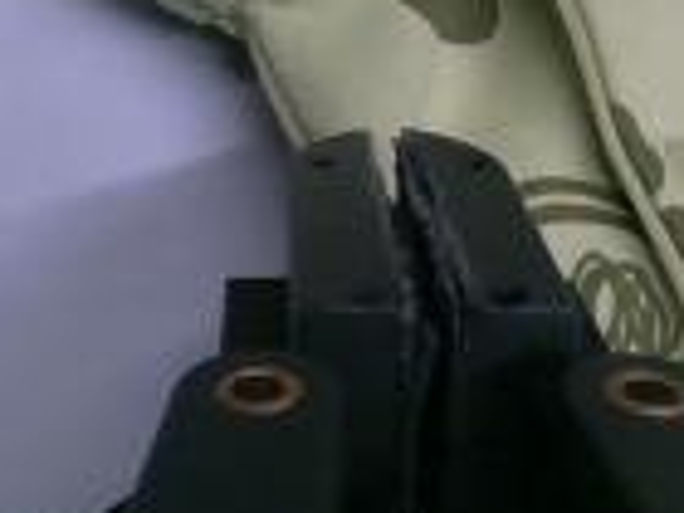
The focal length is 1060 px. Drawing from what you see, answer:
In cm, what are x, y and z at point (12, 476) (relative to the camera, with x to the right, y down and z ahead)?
(-3.2, 2.1, 10.5)

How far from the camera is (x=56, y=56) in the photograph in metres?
0.12

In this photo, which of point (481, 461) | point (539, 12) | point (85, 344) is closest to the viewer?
point (481, 461)

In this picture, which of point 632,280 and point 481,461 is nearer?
point 481,461

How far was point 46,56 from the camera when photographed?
4.87 inches

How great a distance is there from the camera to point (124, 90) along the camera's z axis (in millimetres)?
126

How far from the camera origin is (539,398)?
2.99 inches

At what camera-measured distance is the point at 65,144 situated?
4.72 inches

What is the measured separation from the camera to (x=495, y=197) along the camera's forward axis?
90 millimetres

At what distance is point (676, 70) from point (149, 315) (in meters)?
0.08

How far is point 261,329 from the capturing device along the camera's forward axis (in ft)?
0.28

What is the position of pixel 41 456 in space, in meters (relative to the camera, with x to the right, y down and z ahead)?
(-0.030, 0.020, 0.106)

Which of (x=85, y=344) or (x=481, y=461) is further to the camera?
(x=85, y=344)

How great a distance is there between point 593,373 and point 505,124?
5.9 centimetres

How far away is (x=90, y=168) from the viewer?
12.0cm

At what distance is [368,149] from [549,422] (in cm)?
3.5

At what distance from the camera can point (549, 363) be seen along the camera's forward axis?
0.08 meters

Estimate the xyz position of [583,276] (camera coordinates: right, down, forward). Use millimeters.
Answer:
(26, 2, 116)

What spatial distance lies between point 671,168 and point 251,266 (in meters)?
0.06

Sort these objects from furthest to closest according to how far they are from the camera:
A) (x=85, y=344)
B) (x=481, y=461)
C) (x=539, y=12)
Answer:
(x=539, y=12), (x=85, y=344), (x=481, y=461)

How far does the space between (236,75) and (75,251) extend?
0.104 ft

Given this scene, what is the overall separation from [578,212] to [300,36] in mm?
40
